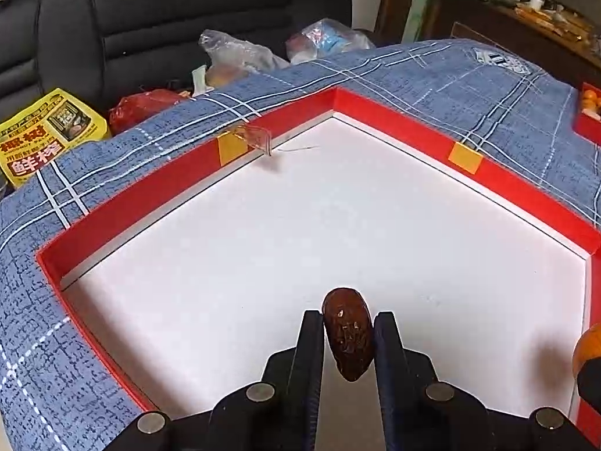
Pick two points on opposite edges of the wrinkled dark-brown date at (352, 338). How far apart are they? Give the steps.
True size ≈ 3.2 cm
Endpoints: (338, 287), (362, 374)
Size in the image = √((362 − 338)² + (374 − 287)²) = 90 px
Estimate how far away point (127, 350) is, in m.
0.131
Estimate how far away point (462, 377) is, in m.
0.157
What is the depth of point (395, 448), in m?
0.067
